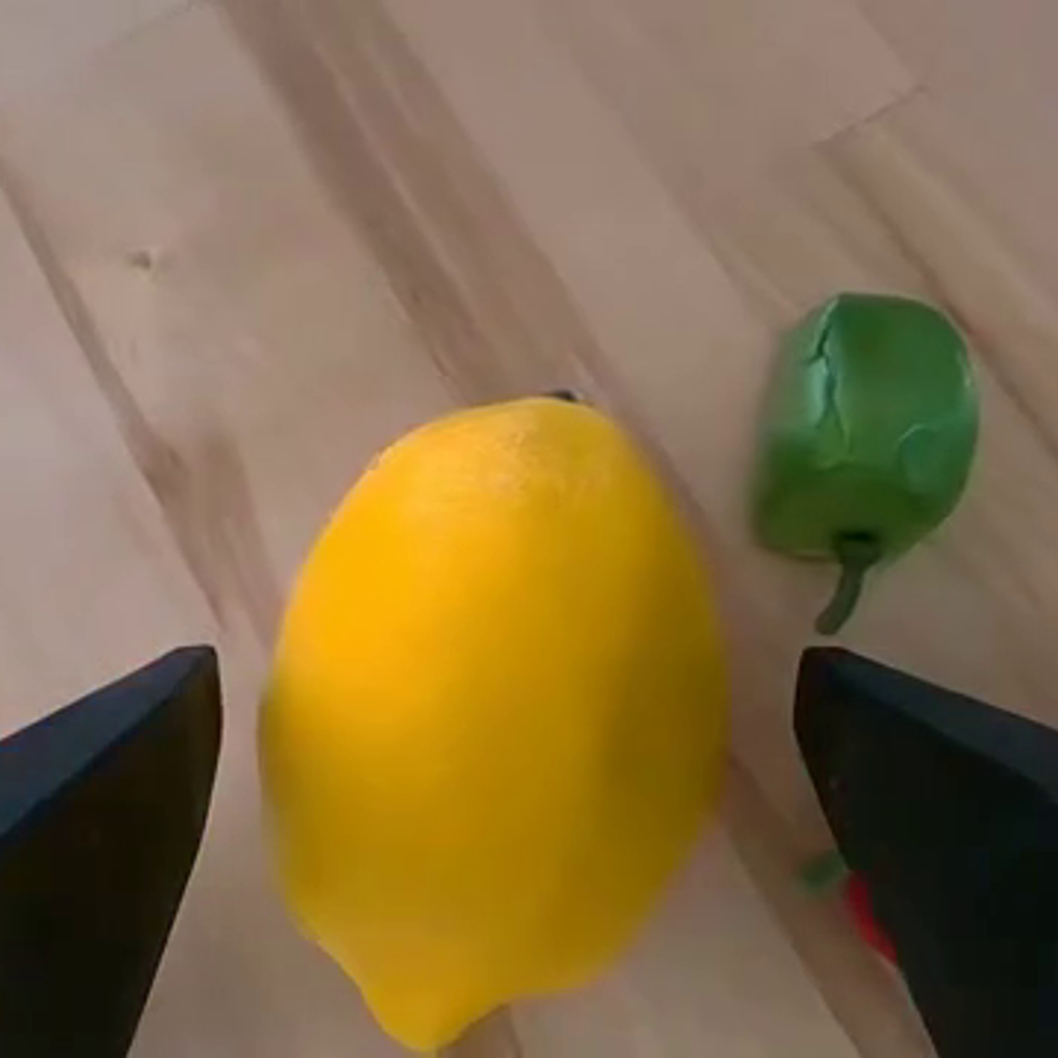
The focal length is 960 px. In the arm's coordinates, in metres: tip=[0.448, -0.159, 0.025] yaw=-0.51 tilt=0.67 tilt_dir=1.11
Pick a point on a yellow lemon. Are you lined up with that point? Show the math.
Yellow lemon: at (486, 706)
Where the gripper would land if it went straight down: (521, 706)
Offset right in the picture ≈ -0.004 m
Offset up in the picture ≈ -0.003 m
Picture right, in the arm's axes = (cos(yaw), sin(yaw)) = (cos(-0.51), sin(-0.51)) = (0.873, -0.488)
Picture up, in the arm's axes = (-sin(yaw), cos(yaw)) = (0.488, 0.873)
Move = offset right × picture right + offset up × picture up = -0.004 × (0.873, -0.488) + (-0.003) × (0.488, 0.873) = (-0.005, -0.001) m
Goal = tip + move = (0.448, -0.159) + (-0.005, -0.001) = (0.443, -0.160) m
Length of the move = √((-0.005)² + (-0.001)²) = 0.005 m
Lined up (within 0.02 m)? 0.005 < 0.02, so yes
